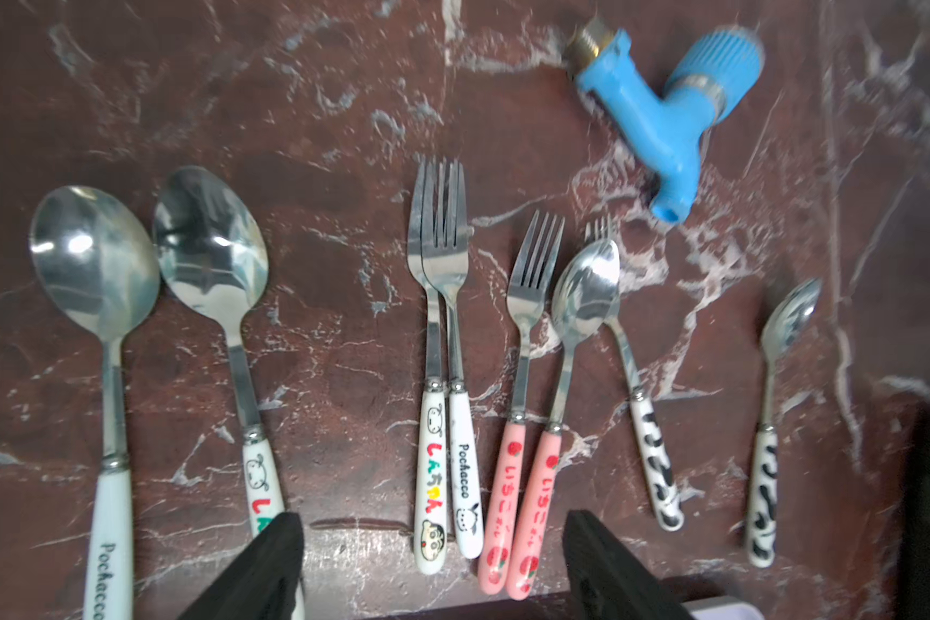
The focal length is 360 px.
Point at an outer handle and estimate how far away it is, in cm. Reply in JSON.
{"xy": [528, 543], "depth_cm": 18.7}
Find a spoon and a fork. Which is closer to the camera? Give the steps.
Spoon: pixel (91, 249), depth ~ 12.2 cm
Fork: pixel (445, 229), depth ~ 17.5 cm
Comparison: 12.2 < 17.5
Closer: spoon
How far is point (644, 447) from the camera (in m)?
0.212
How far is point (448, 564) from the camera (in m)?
0.187
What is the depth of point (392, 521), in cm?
17.6
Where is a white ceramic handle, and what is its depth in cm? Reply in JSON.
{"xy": [108, 561], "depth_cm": 13.3}
